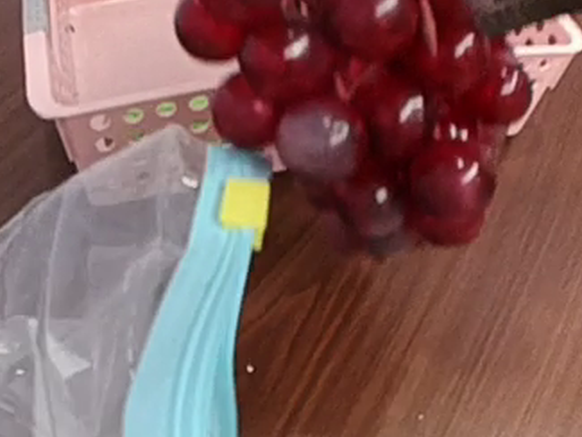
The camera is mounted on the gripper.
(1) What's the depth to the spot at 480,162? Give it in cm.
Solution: Roughly 14.0 centimeters.
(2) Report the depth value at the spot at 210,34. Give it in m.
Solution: Roughly 0.129 meters.
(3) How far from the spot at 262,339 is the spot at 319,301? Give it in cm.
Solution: Roughly 3.5 centimeters.
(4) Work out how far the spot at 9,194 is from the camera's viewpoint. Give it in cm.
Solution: Roughly 31.3 centimeters.
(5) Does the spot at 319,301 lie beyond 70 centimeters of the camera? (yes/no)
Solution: No.
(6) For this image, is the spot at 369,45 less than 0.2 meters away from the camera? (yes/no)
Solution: Yes.
